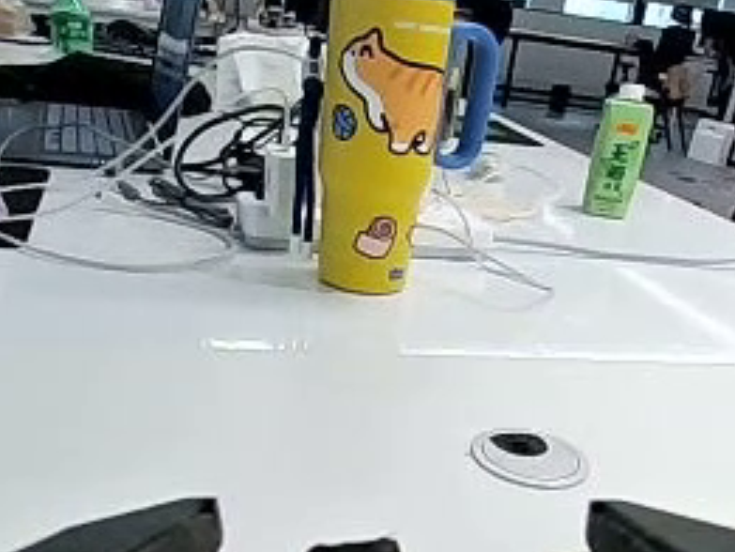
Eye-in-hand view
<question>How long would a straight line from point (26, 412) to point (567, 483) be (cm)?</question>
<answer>Estimated: 25.6 centimetres.</answer>
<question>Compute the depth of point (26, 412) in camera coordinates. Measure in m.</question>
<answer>Approximately 0.400 metres.</answer>
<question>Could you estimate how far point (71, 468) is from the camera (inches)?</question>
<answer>Point (71, 468) sits about 14.0 inches away.</answer>
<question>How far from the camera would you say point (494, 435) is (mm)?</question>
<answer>Around 431 millimetres.</answer>
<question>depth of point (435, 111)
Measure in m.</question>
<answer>Somewhere near 0.627 metres.</answer>
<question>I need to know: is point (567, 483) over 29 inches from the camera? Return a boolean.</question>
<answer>false</answer>
